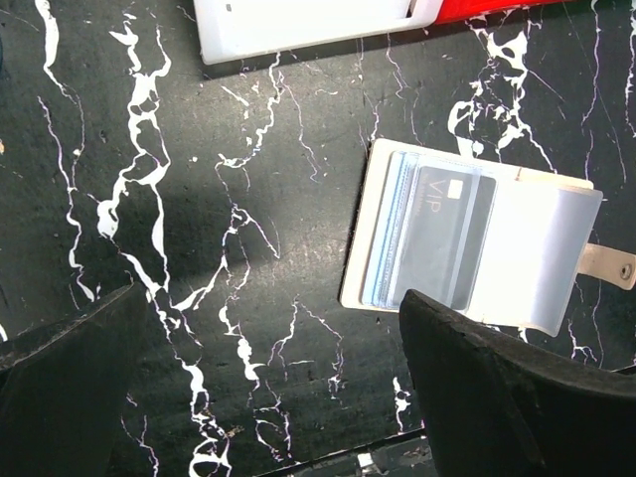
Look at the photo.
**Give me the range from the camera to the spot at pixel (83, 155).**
About 21.6 centimetres.

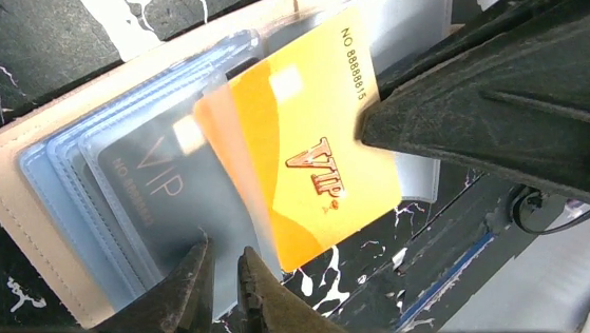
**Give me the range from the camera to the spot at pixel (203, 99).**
About 12.6 centimetres.

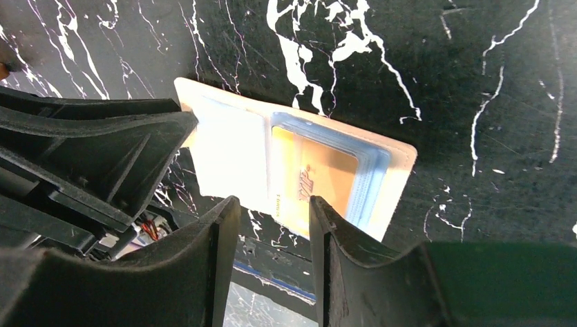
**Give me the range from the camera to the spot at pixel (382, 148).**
About 15.5 centimetres.

